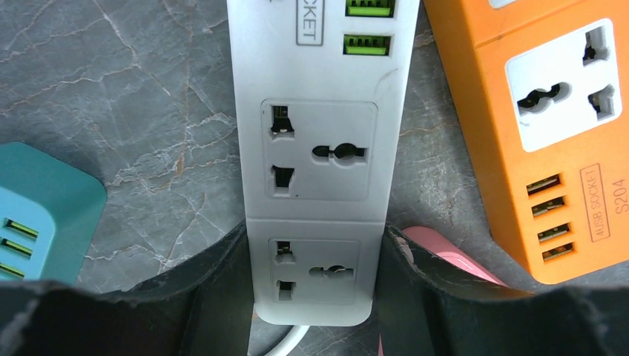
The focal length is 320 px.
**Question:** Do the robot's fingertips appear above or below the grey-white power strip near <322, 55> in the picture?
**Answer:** below

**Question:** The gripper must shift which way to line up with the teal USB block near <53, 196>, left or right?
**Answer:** left

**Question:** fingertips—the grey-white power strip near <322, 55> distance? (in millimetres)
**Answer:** 82 millimetres

